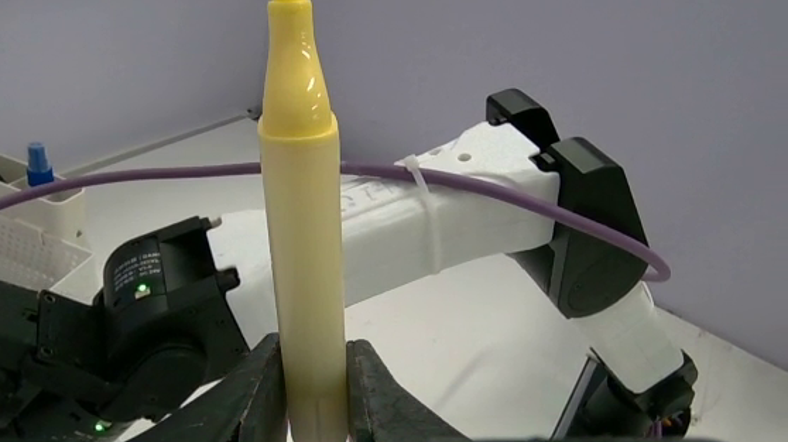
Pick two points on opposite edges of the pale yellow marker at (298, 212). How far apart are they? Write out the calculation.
True span ≈ 1.4 cm
Opposite edges: (267, 213), (340, 211)
Span in the image = √((340 - 267)² + (213 - 211)²) = 73 px
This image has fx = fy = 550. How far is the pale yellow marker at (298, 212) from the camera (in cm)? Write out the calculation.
Distance from the camera = focal length · true span / span in the image = 550 · 1.4 / 73 = 10.5 cm
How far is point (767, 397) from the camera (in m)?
0.706
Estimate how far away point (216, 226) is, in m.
0.290
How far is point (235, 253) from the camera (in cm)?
26.9
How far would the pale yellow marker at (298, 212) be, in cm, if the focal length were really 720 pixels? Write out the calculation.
Distance from the camera = focal length · true span / span in the image = 720 · 1.4 / 73 = 13.8 cm
